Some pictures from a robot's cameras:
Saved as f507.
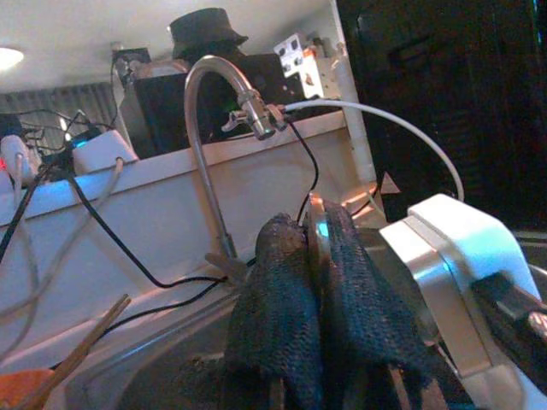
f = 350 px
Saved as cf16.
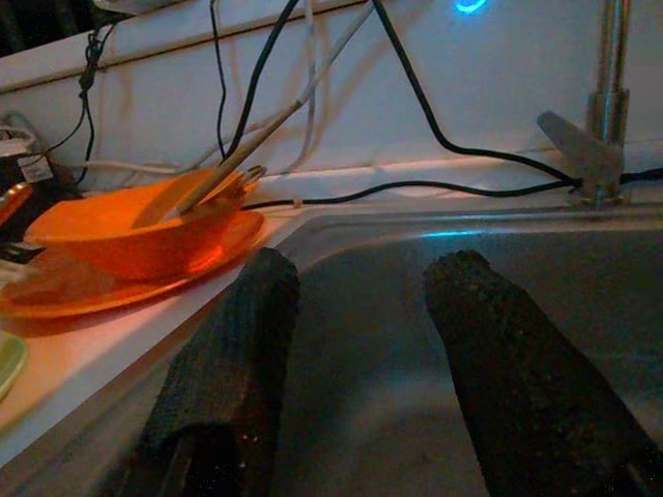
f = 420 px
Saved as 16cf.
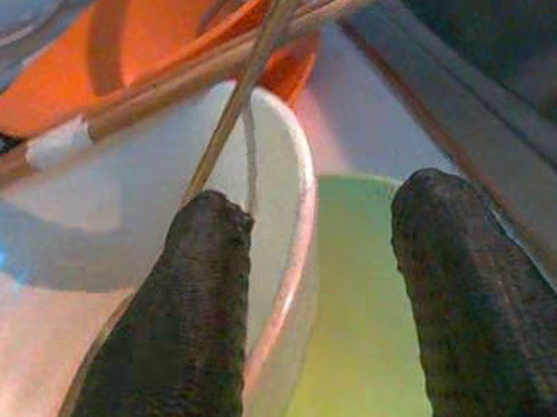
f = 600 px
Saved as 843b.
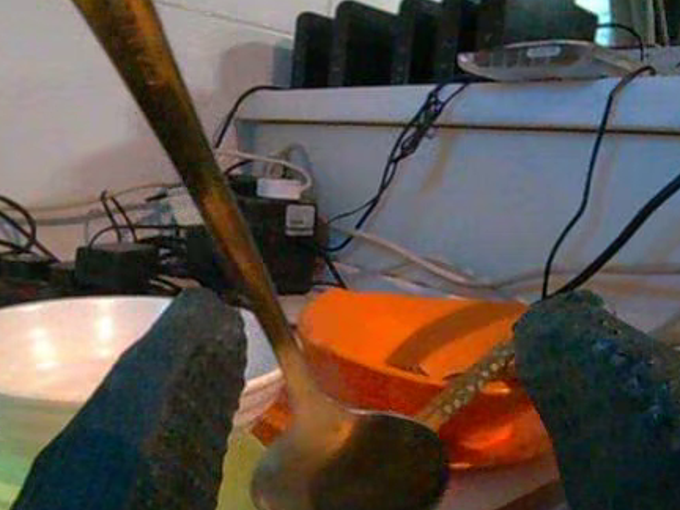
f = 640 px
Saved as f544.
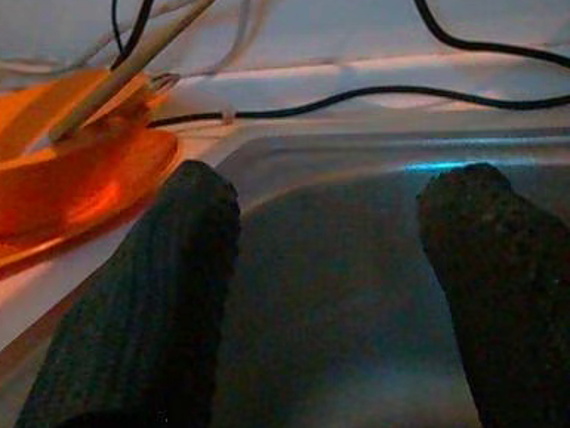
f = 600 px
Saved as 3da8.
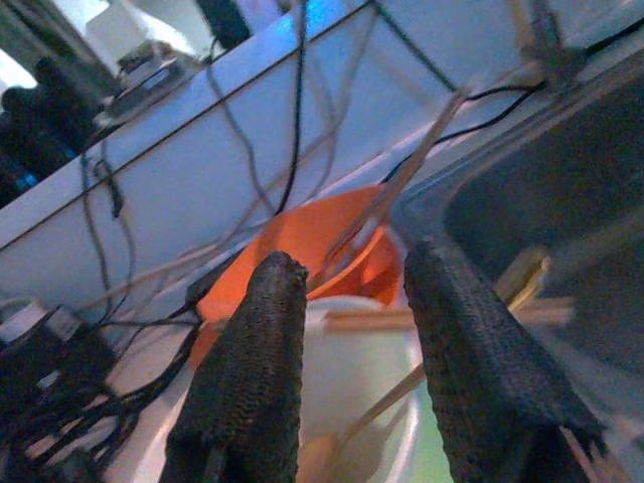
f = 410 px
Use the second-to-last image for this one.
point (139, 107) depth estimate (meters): 0.297
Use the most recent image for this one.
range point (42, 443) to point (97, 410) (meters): 0.065
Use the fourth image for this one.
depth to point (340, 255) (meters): 0.702
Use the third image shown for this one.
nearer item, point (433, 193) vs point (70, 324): point (433, 193)
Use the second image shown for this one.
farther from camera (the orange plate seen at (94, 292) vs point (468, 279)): orange plate seen at (94, 292)
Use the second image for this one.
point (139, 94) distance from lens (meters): 0.515
